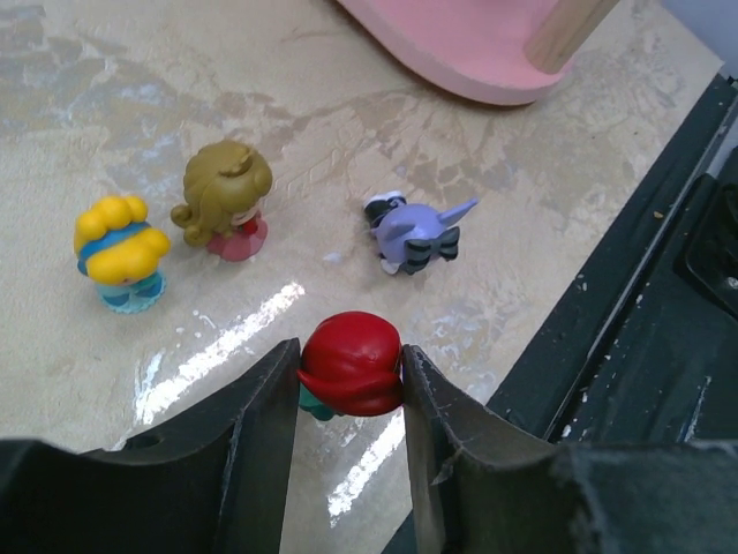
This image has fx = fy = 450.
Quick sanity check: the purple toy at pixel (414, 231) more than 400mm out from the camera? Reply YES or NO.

NO

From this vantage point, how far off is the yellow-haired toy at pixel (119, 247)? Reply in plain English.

About 153mm.

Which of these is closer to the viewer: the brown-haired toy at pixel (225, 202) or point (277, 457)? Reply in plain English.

That's point (277, 457).

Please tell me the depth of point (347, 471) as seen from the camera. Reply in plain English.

Roughly 193mm.

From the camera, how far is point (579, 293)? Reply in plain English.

Estimated at 280mm.

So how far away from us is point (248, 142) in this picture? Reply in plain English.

Its depth is about 243mm.

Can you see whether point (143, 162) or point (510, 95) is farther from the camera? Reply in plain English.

Point (510, 95) is further.

